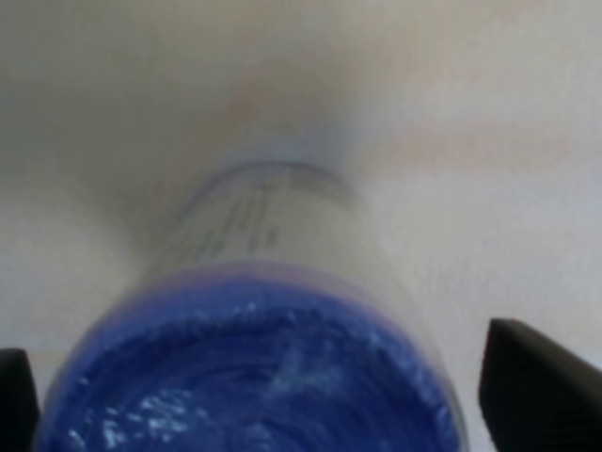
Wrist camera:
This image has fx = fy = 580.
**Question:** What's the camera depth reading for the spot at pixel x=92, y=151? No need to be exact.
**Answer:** about 203 millimetres

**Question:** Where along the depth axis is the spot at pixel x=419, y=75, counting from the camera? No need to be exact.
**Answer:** about 193 millimetres

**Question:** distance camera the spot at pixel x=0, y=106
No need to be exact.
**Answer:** about 200 millimetres

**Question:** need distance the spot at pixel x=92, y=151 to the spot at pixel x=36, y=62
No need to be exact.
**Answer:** about 34 millimetres

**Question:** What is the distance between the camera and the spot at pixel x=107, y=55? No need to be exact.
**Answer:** about 194 millimetres

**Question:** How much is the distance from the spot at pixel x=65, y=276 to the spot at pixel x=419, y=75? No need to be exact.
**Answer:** about 146 millimetres

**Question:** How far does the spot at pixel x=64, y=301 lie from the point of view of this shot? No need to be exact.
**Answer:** about 219 millimetres

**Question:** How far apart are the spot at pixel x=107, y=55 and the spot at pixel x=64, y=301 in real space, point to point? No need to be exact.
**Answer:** about 92 millimetres

